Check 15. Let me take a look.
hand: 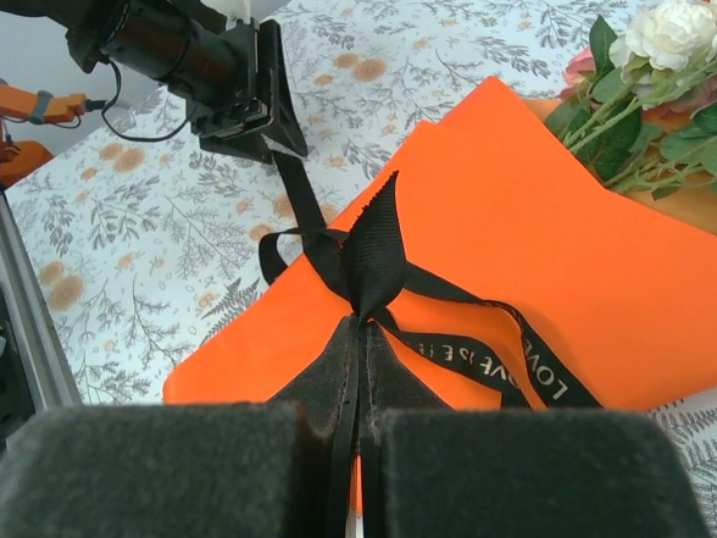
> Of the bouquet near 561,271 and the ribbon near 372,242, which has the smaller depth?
The ribbon
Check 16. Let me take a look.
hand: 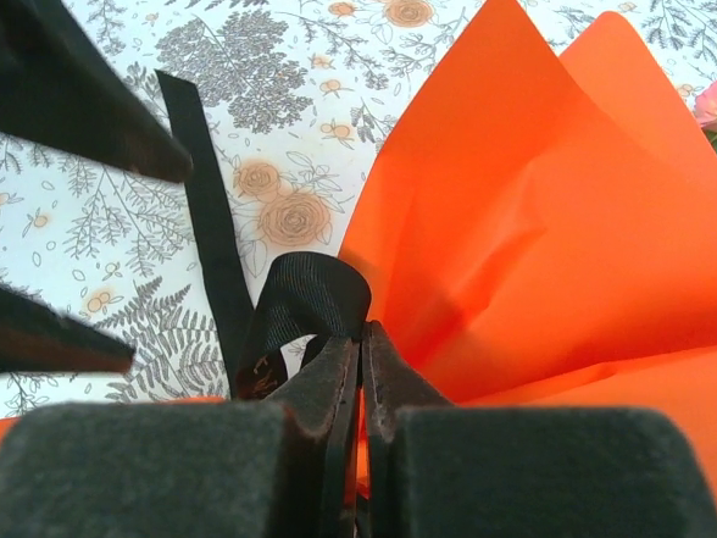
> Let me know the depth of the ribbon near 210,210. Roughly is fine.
31 cm
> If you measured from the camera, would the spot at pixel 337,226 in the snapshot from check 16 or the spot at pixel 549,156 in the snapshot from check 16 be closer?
The spot at pixel 549,156 in the snapshot from check 16
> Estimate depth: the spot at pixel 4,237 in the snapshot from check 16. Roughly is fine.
30 cm
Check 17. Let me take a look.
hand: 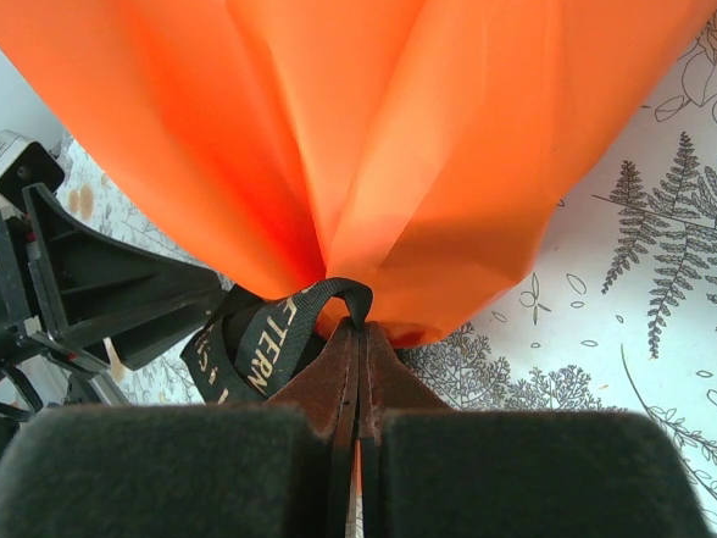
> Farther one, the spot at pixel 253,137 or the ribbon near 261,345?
The spot at pixel 253,137
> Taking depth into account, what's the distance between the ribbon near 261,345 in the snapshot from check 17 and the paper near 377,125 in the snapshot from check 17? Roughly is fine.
8 cm
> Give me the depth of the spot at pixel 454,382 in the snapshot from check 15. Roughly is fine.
30 cm
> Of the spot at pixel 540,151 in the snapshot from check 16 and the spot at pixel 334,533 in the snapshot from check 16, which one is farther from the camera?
The spot at pixel 540,151 in the snapshot from check 16
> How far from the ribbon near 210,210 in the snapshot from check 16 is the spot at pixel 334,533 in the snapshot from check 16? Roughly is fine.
27 cm
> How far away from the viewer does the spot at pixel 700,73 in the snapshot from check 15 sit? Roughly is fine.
33 cm
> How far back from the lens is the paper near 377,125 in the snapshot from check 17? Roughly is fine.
15 cm
